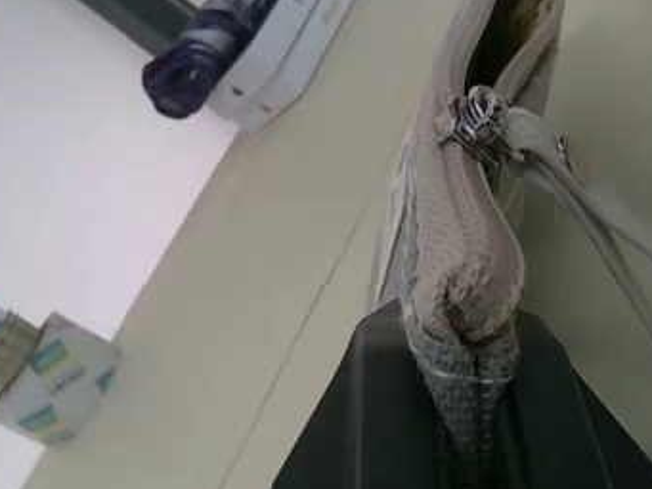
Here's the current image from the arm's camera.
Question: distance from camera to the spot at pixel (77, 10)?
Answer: Looks like 0.956m.

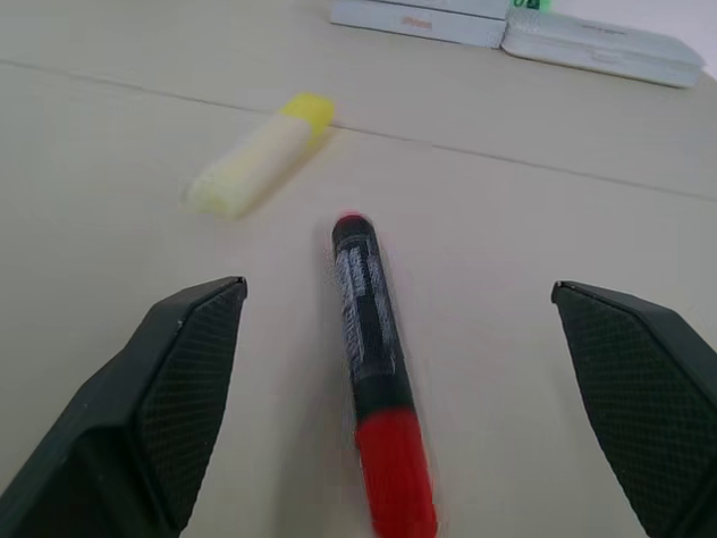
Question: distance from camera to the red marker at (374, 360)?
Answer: Looks like 0.139m.

